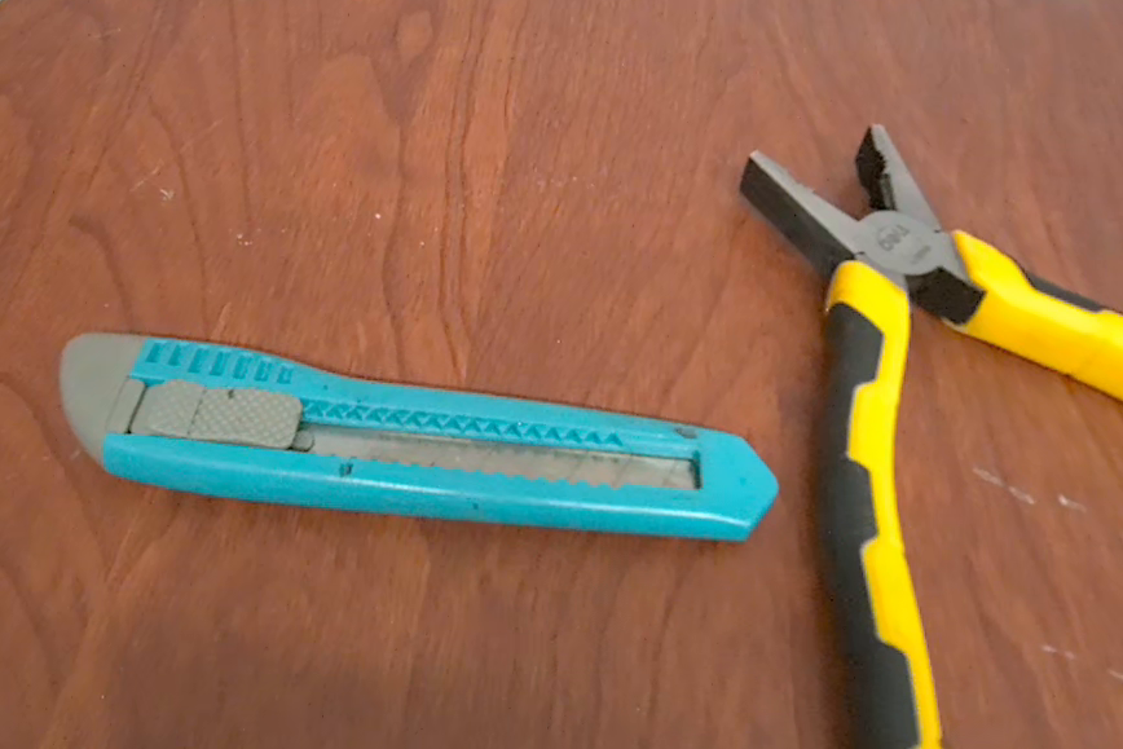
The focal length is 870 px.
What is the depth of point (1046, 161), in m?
0.268
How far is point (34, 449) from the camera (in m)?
0.203
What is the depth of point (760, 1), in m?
0.320
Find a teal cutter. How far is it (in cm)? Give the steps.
Position in the image: (236, 423)
Endpoints: (62, 396), (767, 507)
Apparent span = √((767 - 62)² + (507 - 396)²) = 714 px
Real span ≈ 15.6 cm
Distance from the camera = focal length × real span / apparent span = 870 × 15.6 / 714 = 19.0 cm
